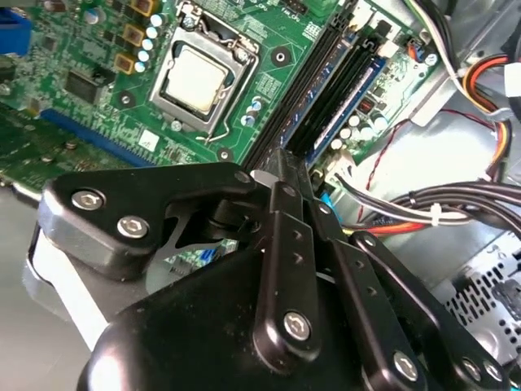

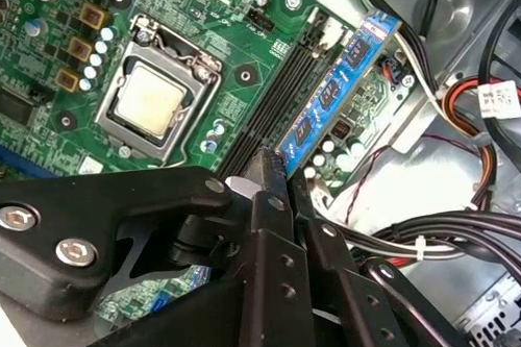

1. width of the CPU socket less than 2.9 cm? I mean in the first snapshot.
no
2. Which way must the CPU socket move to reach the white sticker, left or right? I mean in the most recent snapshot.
right
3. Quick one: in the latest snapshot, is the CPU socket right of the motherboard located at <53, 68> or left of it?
right
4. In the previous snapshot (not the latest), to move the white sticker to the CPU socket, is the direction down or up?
up
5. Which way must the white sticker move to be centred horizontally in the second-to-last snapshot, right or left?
right
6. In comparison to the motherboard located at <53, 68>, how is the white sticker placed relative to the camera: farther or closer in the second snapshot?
closer
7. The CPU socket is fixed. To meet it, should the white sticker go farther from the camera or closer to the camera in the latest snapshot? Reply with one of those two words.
farther
